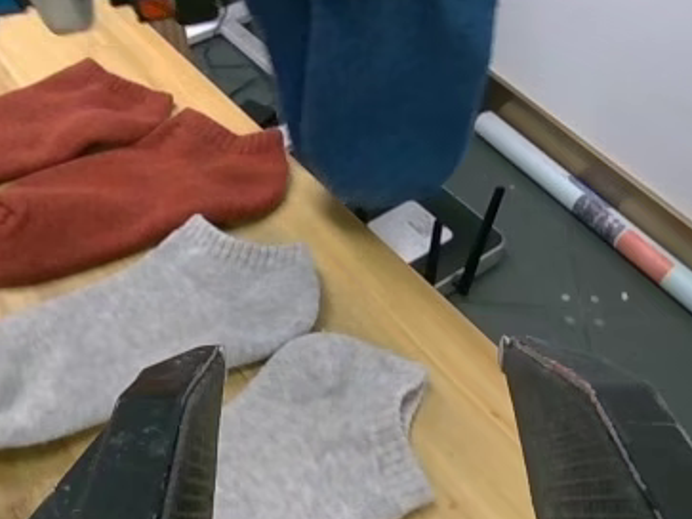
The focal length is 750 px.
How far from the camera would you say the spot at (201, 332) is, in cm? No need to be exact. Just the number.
34

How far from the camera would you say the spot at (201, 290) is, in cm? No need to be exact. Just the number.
36

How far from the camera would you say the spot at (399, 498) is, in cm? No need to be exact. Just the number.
29

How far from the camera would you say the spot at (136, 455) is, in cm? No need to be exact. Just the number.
7

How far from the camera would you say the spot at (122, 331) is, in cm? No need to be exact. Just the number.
34

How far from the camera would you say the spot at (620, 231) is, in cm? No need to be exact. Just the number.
116

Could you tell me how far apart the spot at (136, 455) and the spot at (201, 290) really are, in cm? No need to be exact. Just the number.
29

